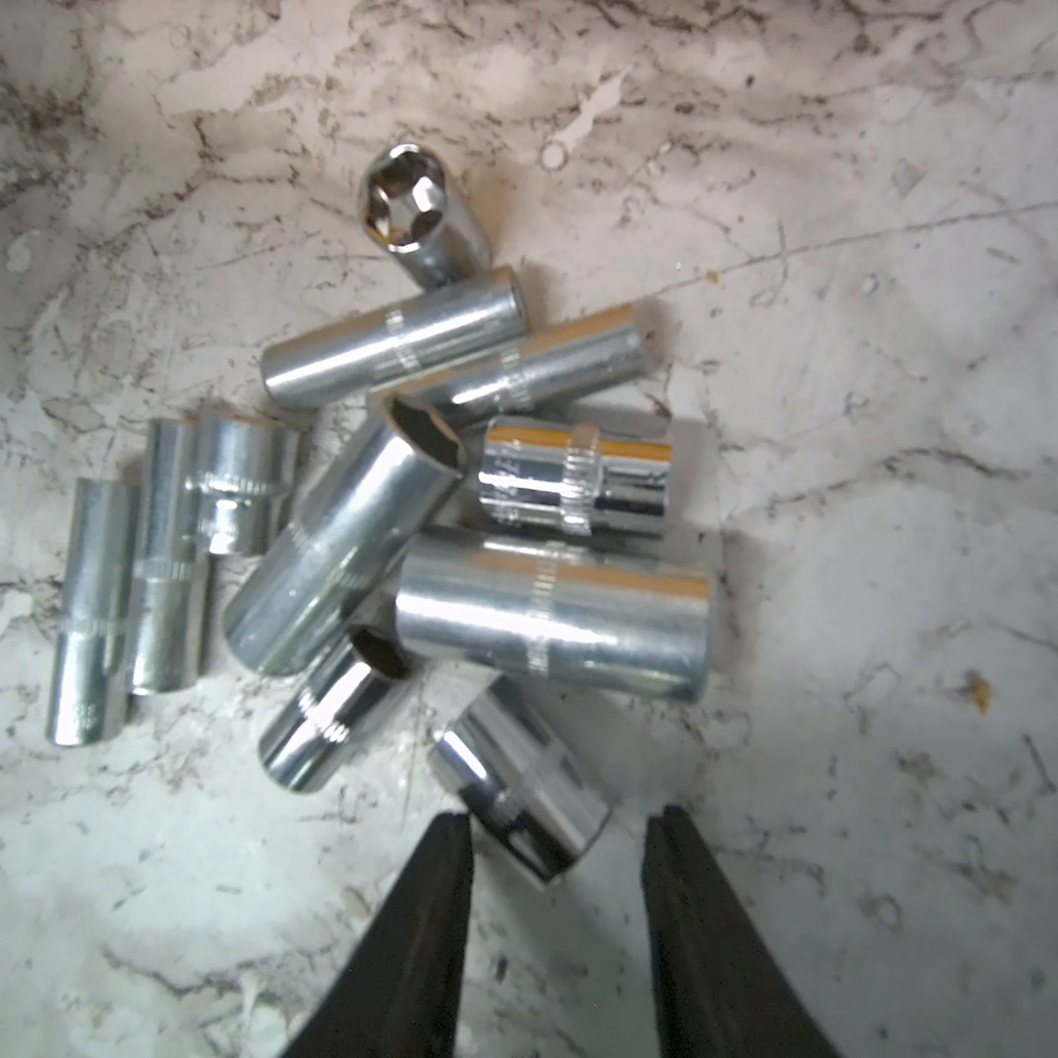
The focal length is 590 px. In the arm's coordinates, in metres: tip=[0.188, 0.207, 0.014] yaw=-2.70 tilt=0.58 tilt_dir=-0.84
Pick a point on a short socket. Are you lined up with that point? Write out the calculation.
Short socket: at (523, 799)
Spot straight below the gripper: (562, 854)
Offset right in the picture ≈ -0.006 m
Offset up in the picture ≈ 0.008 m
Picture right, in the arm's axes = (cos(yaw), sin(yaw)) = (cos(-2.70), sin(-2.70)) = (-0.904, -0.427)
Picture up, in the arm's axes = (-sin(yaw), cos(yaw)) = (0.427, -0.904)
Move = offset right * picture right + offset up * picture up = -0.006 * (-0.904, -0.427) + 0.008 * (0.427, -0.904) = (0.009, -0.005) m
Target = tip + move = (0.188, 0.207) + (0.009, -0.005) = (0.197, 0.202) m
Distance to move = sqrt(0.009^2 + (-0.005)^2) = 0.010 m
Lined up (within 0.02 m)? 0.010 < 0.02, so yes
